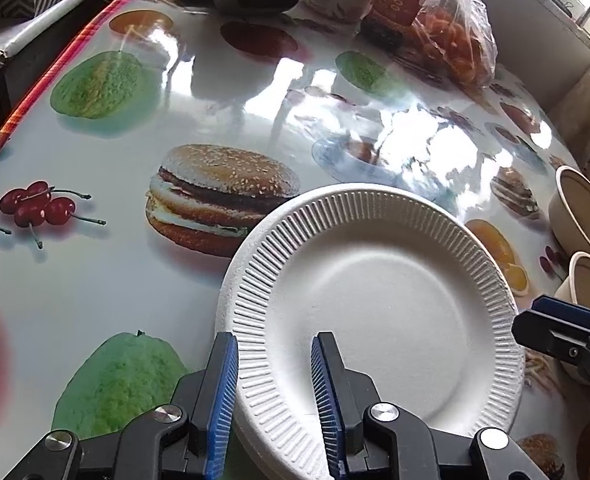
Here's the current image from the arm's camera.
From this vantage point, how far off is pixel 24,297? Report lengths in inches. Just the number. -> 5.5
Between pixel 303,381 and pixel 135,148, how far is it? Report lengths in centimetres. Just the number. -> 16.9
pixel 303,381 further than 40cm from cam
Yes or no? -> No.
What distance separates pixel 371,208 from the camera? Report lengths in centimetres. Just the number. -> 20.7
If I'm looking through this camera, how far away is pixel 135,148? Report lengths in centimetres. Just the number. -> 20.9
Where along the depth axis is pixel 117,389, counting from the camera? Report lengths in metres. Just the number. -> 0.137
